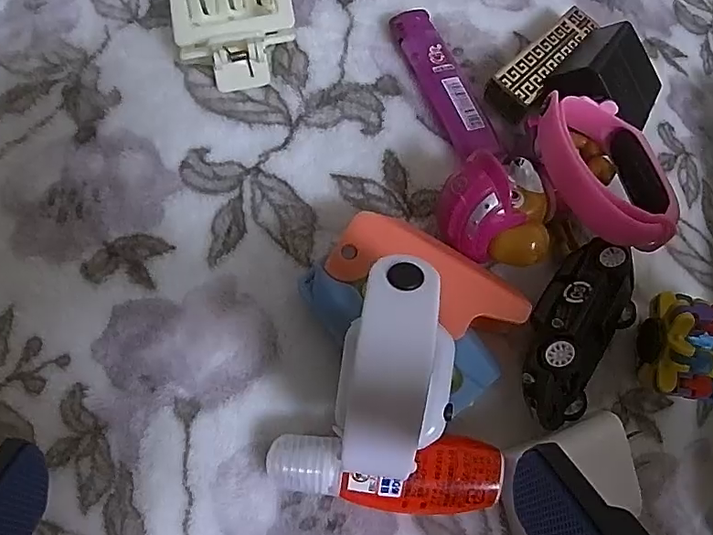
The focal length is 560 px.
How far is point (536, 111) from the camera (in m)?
0.21
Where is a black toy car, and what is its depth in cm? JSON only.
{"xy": [578, 329], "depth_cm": 16.5}
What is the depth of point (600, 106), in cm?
18.5
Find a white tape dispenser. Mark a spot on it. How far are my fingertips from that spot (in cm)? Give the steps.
Where the fingertips would meet: pixel (274, 424), depth ≈ 13.1 cm
White tape dispenser: pixel (390, 357), depth ≈ 13.2 cm
Ahead = object depth - fingertip depth = 13.2 - 13.1 = 0.1 cm
Right of the fingertips ≈ 2.8 cm
Down from the fingertips ≈ -1.6 cm
Total distance = sqrt(ahead^2 + right^2 + down^2) = sqrt(0.1^2 + 2.8^2 + (-1.6)^2) = 3.2 cm
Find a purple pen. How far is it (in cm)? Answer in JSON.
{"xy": [441, 82], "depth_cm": 21.9}
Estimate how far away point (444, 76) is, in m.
0.22
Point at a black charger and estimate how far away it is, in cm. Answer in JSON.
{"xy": [614, 64], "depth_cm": 19.0}
